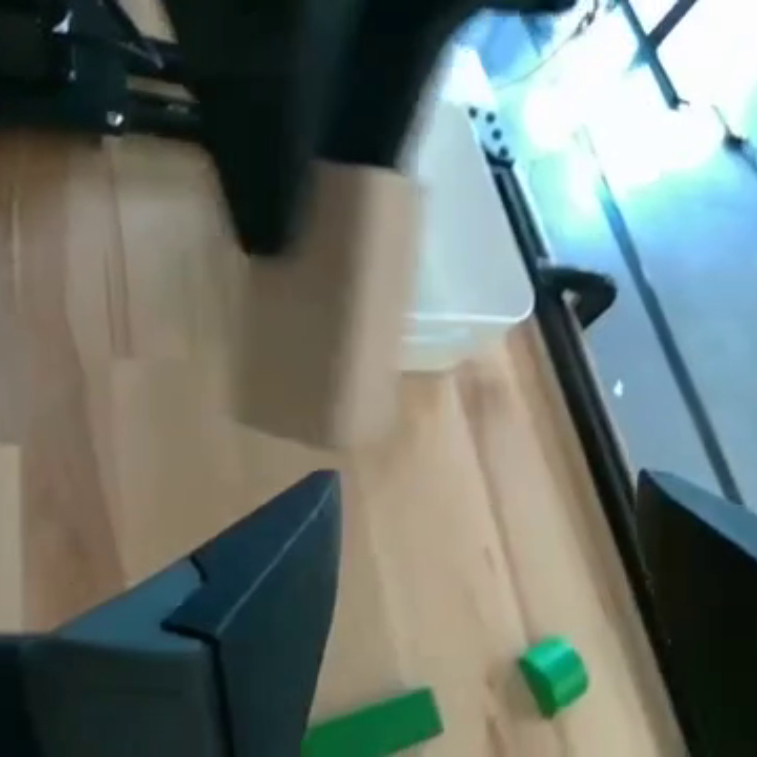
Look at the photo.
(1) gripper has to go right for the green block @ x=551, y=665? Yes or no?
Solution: Yes
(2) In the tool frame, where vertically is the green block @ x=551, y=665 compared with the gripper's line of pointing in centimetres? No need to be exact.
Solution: I'd say 24 cm down.
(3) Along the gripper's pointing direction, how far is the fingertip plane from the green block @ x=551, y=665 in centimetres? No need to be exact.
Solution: Approximately 22 cm.
